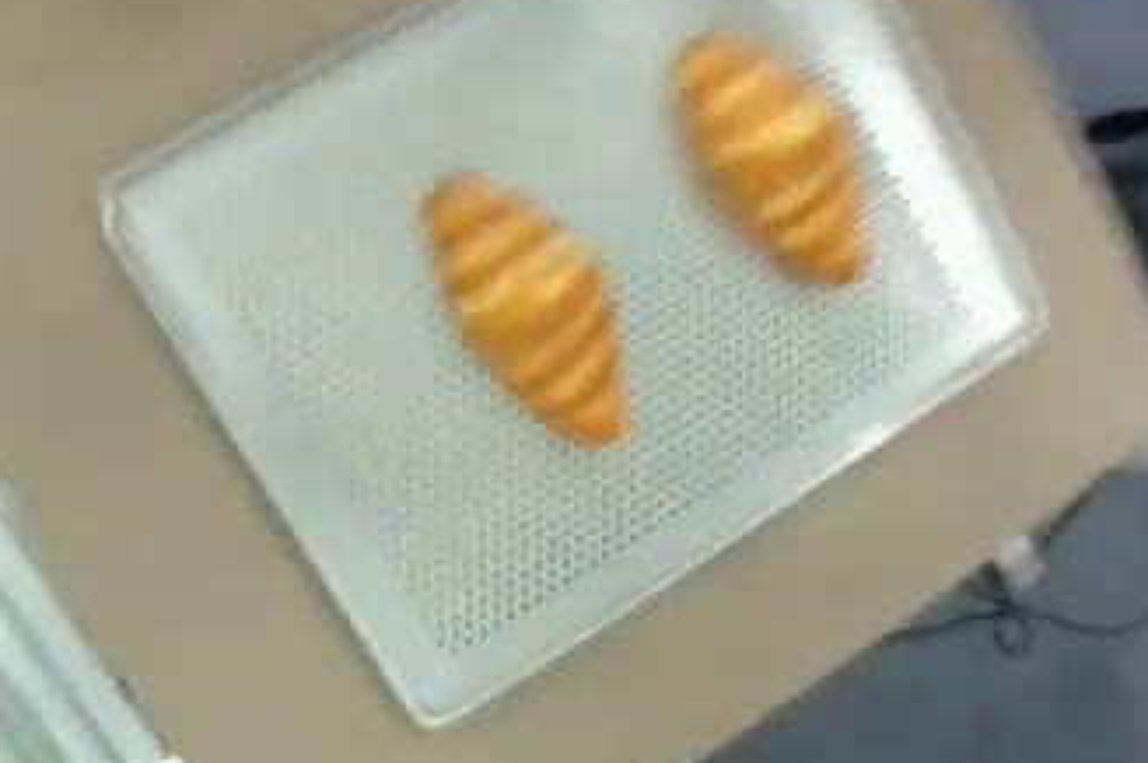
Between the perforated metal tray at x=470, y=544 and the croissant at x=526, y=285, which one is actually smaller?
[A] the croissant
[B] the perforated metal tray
A
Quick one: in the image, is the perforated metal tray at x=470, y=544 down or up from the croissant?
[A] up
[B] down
B
